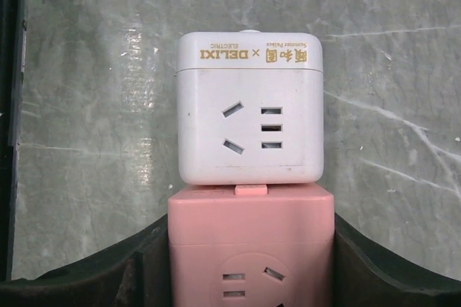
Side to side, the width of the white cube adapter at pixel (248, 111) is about 5.5 cm.
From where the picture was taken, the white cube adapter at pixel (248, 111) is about 11.9 cm away.
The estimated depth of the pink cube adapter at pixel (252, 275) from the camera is 11.0 cm.
